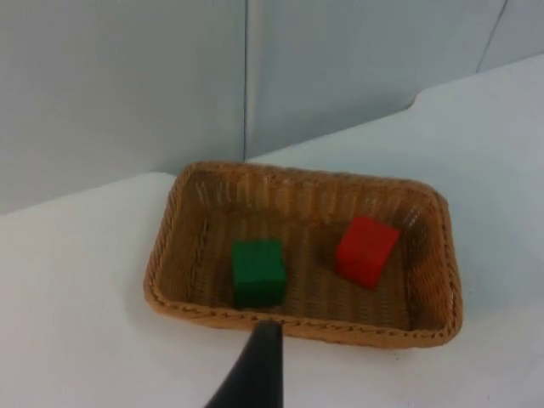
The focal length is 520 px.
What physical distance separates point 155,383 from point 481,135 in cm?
53.9

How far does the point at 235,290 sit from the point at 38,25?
29.4 centimetres

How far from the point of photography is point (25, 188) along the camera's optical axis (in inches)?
23.01

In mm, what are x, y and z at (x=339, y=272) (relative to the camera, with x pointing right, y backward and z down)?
(68, -551, 62)

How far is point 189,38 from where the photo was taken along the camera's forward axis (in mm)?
541

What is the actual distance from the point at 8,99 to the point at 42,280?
186 mm

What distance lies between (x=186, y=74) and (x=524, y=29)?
54.3cm

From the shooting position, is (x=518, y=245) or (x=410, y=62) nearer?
(x=518, y=245)

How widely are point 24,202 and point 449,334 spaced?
0.47m

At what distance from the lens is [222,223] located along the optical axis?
59.4 centimetres

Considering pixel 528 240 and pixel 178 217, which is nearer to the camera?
pixel 178 217

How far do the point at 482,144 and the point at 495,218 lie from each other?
5.23 inches

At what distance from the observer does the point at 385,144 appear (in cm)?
71.0

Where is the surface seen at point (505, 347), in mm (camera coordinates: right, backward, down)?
(232, -531, 135)

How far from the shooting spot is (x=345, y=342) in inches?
20.37

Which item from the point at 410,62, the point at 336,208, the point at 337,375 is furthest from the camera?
the point at 410,62

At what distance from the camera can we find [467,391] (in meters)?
0.50

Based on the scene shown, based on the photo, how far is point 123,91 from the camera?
0.55 meters

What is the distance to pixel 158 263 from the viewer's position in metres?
0.49

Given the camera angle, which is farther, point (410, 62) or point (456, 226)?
point (410, 62)

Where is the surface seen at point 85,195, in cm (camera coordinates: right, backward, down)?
(-22.5, -62.2, -2.1)

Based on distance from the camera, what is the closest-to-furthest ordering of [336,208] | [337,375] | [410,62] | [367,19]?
1. [337,375]
2. [336,208]
3. [367,19]
4. [410,62]

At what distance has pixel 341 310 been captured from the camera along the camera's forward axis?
0.53 m
